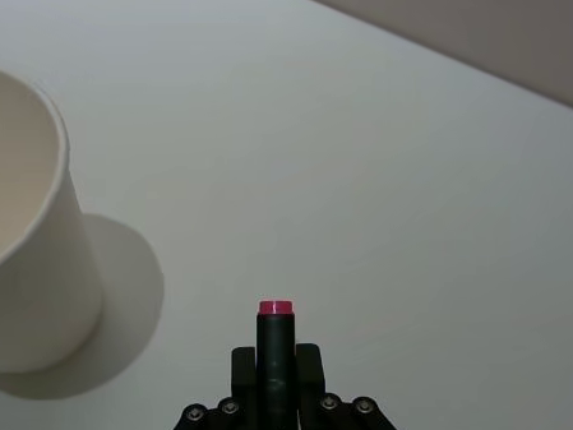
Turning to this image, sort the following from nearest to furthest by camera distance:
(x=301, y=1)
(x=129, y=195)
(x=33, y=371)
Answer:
1. (x=33, y=371)
2. (x=129, y=195)
3. (x=301, y=1)

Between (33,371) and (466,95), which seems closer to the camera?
(33,371)

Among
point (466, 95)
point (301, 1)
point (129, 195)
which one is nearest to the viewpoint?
point (129, 195)

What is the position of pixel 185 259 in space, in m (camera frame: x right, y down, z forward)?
(-0.053, 0.023, 0.261)

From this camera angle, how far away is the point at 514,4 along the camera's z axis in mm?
314

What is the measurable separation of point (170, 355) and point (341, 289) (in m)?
0.092

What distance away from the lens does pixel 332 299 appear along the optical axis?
0.854ft

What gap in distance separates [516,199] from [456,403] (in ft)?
0.420

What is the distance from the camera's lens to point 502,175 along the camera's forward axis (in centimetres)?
31.0

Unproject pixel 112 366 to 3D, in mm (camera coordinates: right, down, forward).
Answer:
(-81, 71, 231)

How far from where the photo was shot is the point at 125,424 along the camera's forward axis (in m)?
0.223

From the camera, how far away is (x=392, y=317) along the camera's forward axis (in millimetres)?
260

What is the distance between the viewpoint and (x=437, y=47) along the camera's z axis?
363 mm

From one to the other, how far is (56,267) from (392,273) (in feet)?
0.566

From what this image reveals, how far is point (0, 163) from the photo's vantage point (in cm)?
19.3

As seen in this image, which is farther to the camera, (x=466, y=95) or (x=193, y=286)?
(x=466, y=95)

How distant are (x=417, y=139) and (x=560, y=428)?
173mm

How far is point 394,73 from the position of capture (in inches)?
13.64

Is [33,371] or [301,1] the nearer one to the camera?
[33,371]

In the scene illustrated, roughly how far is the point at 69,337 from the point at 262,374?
101mm

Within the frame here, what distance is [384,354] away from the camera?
25.1cm

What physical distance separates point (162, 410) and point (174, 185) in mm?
120

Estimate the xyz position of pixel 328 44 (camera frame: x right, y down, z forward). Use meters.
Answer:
(0.029, -0.121, 0.355)
